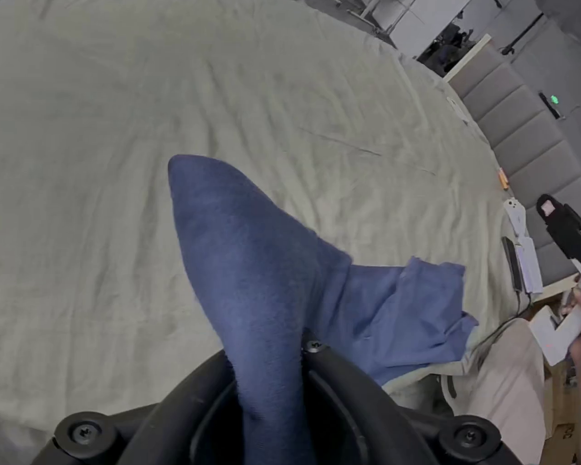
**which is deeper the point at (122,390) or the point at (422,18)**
point at (422,18)

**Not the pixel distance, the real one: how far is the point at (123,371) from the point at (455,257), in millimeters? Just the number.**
522

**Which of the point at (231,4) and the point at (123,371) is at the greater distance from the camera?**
point at (231,4)

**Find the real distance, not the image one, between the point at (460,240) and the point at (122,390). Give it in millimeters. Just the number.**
579

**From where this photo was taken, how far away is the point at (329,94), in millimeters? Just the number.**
447

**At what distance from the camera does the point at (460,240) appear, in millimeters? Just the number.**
459

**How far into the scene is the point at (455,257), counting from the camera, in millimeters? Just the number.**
427

